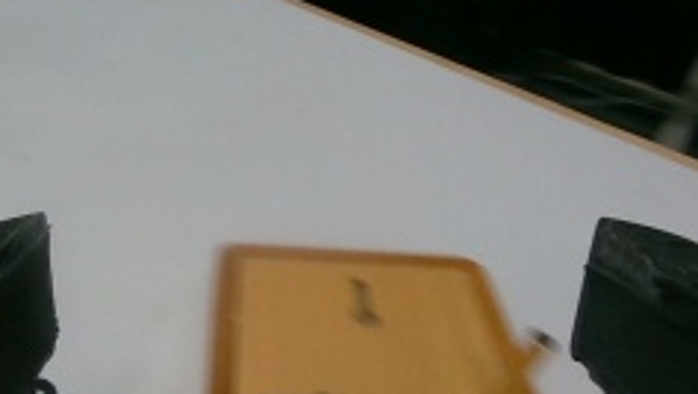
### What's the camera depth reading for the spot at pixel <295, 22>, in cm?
It's 58.5 cm away.

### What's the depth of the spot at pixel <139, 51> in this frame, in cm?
48.8 cm or so.

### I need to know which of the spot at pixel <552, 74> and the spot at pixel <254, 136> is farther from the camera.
The spot at pixel <552, 74>.

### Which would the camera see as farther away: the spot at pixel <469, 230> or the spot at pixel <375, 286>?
The spot at pixel <469, 230>, by depth.

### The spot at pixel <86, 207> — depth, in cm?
About 32.2 cm from the camera.

